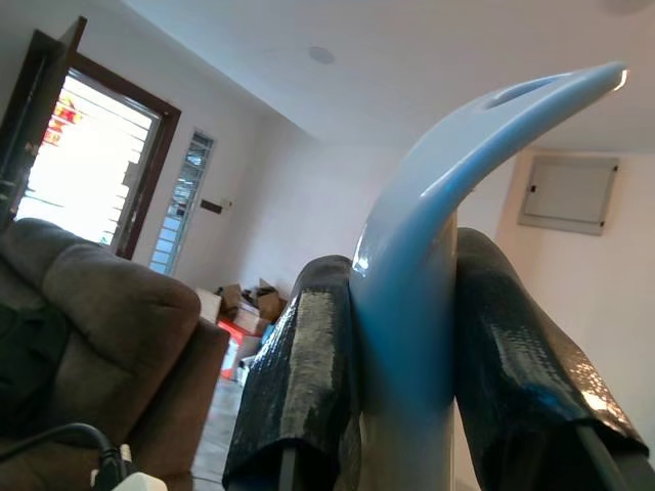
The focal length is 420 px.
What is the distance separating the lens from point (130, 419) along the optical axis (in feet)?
2.79

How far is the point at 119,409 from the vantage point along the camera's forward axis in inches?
33.72

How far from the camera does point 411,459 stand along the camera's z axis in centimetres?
8.1

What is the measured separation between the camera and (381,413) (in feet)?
0.26

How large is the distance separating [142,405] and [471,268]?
0.95 m

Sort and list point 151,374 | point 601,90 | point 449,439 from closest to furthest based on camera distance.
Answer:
point 601,90
point 449,439
point 151,374

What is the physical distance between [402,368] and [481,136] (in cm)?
4.2

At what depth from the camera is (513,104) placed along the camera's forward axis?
64 mm

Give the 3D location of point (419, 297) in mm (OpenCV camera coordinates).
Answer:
(15, 10, 69)

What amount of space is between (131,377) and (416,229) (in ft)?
3.19

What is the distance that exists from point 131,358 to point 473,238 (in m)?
0.96

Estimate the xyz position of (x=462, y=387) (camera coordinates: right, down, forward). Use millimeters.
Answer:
(23, 25, 70)

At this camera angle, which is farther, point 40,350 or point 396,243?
point 40,350

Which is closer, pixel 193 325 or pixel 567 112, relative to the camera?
pixel 567 112

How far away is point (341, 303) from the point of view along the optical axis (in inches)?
2.95

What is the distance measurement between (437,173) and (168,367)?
0.93 m

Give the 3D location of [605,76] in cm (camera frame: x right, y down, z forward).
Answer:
(4.0, -2.4, 6.0)

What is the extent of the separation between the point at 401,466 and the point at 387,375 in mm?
21

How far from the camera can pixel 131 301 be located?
0.92 metres

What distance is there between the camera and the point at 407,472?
0.08 m

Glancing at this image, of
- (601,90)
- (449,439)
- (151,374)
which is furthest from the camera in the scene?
(151,374)

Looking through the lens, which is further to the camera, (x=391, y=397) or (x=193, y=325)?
(x=193, y=325)

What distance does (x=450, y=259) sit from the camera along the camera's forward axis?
2.77 inches
